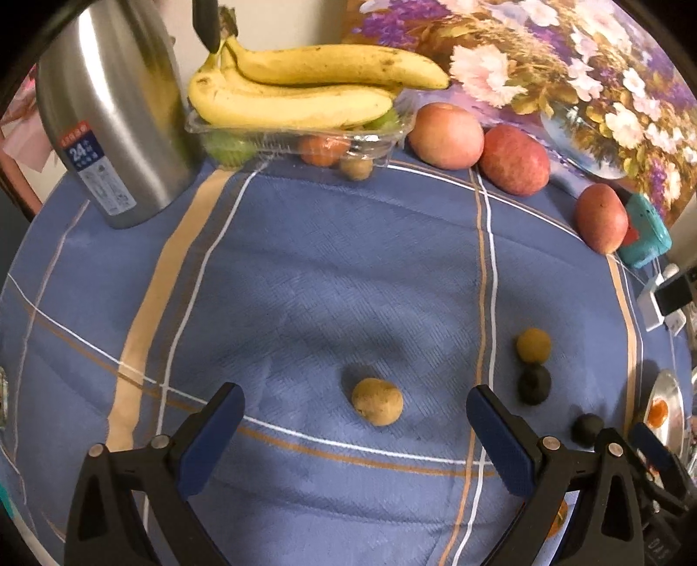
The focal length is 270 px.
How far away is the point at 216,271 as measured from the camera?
0.529 ft

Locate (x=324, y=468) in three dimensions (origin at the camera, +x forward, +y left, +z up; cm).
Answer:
(12.5, 1.5, -8.8)

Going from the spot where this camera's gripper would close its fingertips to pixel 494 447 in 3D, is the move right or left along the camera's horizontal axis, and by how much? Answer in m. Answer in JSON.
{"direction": "right", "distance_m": 0.052}

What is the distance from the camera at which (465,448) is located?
13.4cm

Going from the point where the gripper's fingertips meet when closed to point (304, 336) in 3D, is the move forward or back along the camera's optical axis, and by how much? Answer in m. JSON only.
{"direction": "forward", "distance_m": 0.021}

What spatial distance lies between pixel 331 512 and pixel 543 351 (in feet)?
0.54

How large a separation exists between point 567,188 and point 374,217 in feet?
0.95

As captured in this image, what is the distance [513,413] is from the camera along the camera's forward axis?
143mm

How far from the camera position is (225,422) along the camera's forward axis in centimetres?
8.5

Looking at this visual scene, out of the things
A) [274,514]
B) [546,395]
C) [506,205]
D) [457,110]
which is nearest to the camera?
[274,514]

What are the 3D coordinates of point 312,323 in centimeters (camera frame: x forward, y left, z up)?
(15.4, 2.4, -1.0)

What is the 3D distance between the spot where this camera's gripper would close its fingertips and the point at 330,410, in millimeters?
26

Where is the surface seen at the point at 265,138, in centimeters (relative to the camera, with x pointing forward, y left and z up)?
(16.8, 6.7, 12.9)

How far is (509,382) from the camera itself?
150mm

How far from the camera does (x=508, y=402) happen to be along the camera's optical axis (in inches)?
5.72

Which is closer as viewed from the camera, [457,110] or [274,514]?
[274,514]

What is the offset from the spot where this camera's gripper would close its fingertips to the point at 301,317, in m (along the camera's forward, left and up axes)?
(0.025, 0.030, 0.028)

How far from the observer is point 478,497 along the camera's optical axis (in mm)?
121

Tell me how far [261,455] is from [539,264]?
0.25 m

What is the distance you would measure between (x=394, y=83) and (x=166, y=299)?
237 millimetres

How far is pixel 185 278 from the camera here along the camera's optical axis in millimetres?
157

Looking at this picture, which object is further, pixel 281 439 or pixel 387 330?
pixel 387 330

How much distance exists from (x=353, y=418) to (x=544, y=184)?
0.27 metres

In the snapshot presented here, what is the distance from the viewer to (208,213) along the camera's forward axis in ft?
0.59

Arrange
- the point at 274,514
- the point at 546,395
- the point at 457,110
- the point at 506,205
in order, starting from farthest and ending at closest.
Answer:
the point at 506,205, the point at 457,110, the point at 546,395, the point at 274,514

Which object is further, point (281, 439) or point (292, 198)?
point (292, 198)

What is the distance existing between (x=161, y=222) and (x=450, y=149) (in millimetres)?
254
